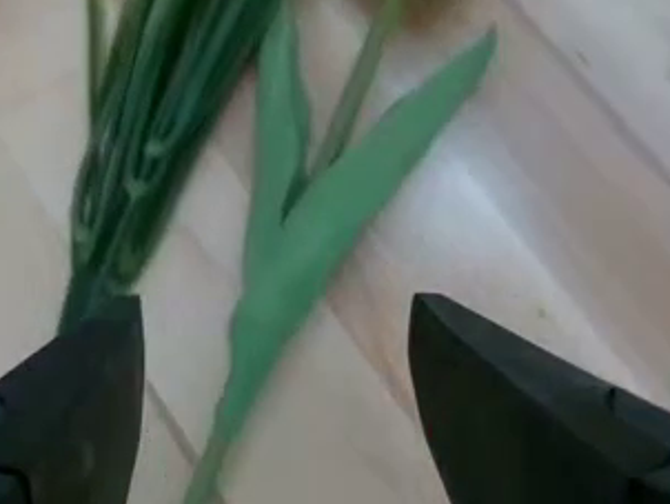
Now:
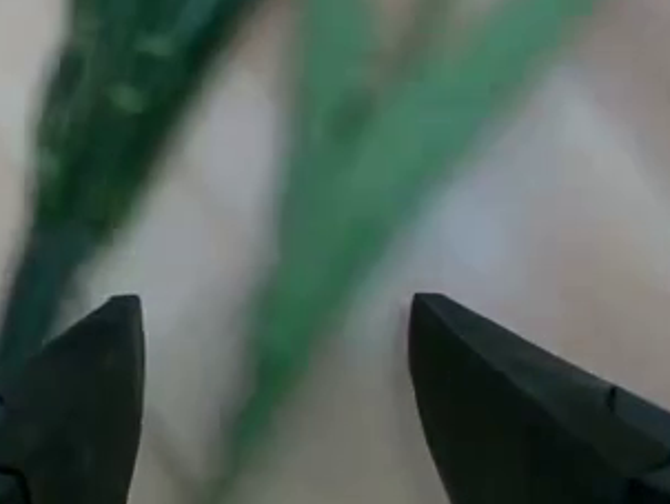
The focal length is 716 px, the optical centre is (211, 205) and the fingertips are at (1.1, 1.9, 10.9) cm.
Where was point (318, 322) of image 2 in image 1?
[279, 340]
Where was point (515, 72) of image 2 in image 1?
[419, 150]
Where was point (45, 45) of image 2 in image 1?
[77, 151]
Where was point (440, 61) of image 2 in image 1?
[361, 143]
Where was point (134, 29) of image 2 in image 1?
[142, 138]
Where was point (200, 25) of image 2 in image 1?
[187, 131]
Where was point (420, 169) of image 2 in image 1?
[350, 226]
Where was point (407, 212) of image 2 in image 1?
[342, 260]
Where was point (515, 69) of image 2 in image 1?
[419, 148]
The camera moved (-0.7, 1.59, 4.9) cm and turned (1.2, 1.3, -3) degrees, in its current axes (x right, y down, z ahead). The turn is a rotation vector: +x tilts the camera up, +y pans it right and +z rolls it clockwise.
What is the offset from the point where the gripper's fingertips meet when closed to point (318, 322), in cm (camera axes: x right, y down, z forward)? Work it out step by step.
Match in image 1: (279, 340)
Lens distortion: small
With the camera's turn undone = (279, 340) rotated by (-1.2, -1.3, 3) degrees = (255, 358)
Disparity in x = 255 - 318 = -63 px
Pixels from centre = 255 - 211 = 44 px
Depth = (focal length · move right - pixels from centre · move ahead) / disparity = (716 · (-0.7) - 44 · 4.9) / (-63) = (-501.2 - 215.6) / (-63) = -716.8 / (-63) = 11.4 cm
Right of the camera = (x - centre x) · depth / focal length = (318 - 211) · 11.4 / 716 = 1.7 cm
Down from the camera = (y - centre y) · depth / focal length = (322 - 205) · 11.4 / 716 = 1.9 cm
From the fingertips = (right, down, depth) - fingertips = (1.7, 1.9, 11.4) - (1.1, 1.9, 10.9) = (0.6, 0.0, 0.5) cm
Between the fingers? yes
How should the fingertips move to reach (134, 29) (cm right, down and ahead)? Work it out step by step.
Match in image 1: (142, 138)
Lens distortion: small
With the camera's turn undone = (142, 138) rotated by (-1.2, -1.3, 3) degrees = (129, 149)
Disparity in y = 149 - 29 = 120 px
Pixels from centre = 149 - 205 = -56 px
Depth = (focal length · move down - pixels from centre · move ahead) / disparity = (716 · 1.59 - (-56) · 4.9) / 120 = (1138.44 - (-274.4)) / 120 = 1412.84 / 120 = 11.8 cm
Right of the camera = (x - centre x) · depth / focal length = (134 - 211) · 11.8 / 716 = -1.3 cm
Down from the camera = (y - centre y) · depth / focal length = (29 - 205) · 11.8 / 716 = -2.9 cm
From the fingertips = (right, down, depth) - fingertips = (-1.3, -2.9, 11.8) - (1.1, 1.9, 10.9) = (-2.4, -4.8, 0.9) cm
Between the fingers? no
